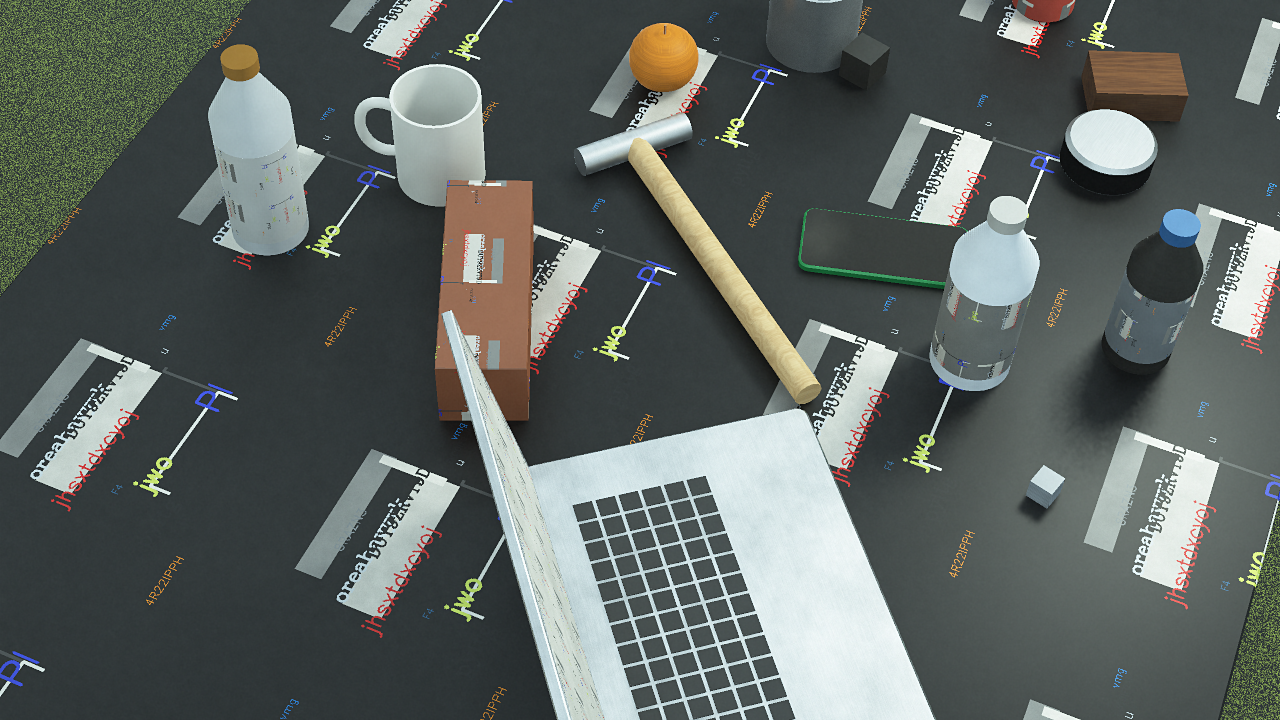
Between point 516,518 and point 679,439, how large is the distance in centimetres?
30.6

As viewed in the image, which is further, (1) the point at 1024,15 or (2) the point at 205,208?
(1) the point at 1024,15

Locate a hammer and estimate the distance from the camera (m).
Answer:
(700, 240), 1.685 m

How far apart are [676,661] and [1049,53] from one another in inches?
31.01

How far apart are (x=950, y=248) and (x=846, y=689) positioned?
0.46 m

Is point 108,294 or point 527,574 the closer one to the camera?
point 527,574

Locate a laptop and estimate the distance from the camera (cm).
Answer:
(695,574), 148.5 cm

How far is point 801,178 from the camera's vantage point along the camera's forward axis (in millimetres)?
1768

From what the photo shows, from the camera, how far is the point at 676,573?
1.48 meters

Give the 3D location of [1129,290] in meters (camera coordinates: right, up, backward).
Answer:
(0.404, 0.057, -1.577)

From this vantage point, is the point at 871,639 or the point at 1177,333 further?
the point at 1177,333

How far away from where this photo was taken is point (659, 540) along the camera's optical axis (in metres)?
1.50

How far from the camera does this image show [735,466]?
1550mm

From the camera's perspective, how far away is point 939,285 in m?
1.68

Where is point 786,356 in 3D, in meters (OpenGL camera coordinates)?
(0.123, 0.003, -1.605)

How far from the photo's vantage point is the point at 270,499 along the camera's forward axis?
1532mm

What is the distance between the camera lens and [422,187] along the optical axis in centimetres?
171.8

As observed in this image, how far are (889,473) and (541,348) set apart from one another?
0.32m

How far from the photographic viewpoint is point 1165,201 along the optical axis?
5.783 feet
